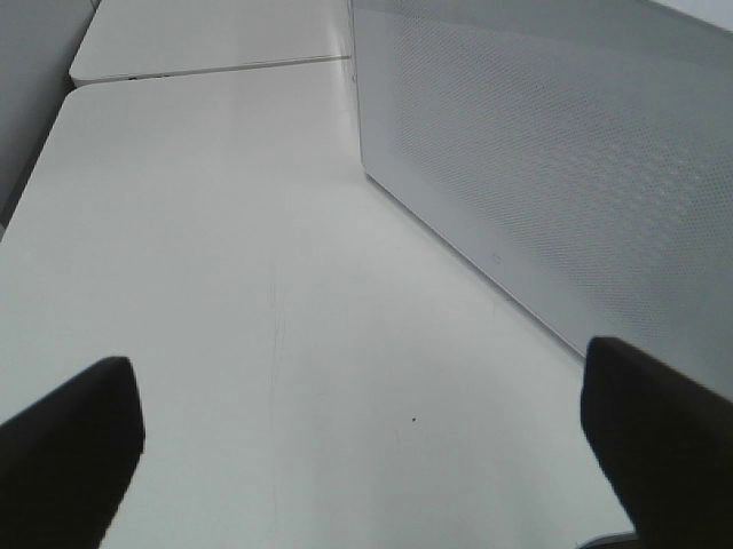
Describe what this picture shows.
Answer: A mostly bare white surface with a grey, finely textured panel along its right side is seen between two dark gripper fingers at the lower edges.
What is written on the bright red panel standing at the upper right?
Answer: The panel at the upper right is grey rather than red, and no writing can be seen on it.
Tell me which of the point seen at column 550, row 173 and pixel column 509, row 281 sits nearer to the lens.
Answer: Should be the point seen at column 550, row 173.
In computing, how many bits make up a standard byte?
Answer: A standard byte is made up of eight bits.
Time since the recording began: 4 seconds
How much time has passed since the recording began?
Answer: 4 seconds
